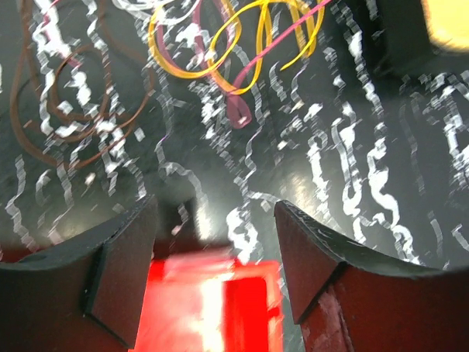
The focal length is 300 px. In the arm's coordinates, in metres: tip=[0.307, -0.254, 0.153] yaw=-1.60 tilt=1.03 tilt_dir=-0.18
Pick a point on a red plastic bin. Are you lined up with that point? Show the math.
Red plastic bin: at (209, 303)
Going straight down, the gripper lands at: (183, 209)
Offset right in the image: about 0.027 m
Offset up in the image: about -0.086 m
Image right, in the arm's axes = (cos(yaw), sin(yaw)) = (cos(-1.60), sin(-1.60)) = (-0.029, -1.000)
Image up, in the arm's axes = (-sin(yaw), cos(yaw)) = (1.000, -0.029)
Move = offset right * image right + offset up * image up = 0.027 * (-0.029, -1.000) + (-0.086) * (1.000, -0.029) = (-0.087, -0.025) m
Goal = tip + move = (0.307, -0.254) + (-0.087, -0.025) = (0.220, -0.279) m
Length of the move = sqrt((-0.087)^2 + (-0.025)^2) = 0.091 m
Lined up (within 0.02 m)? 0.091 >= 0.02, so no
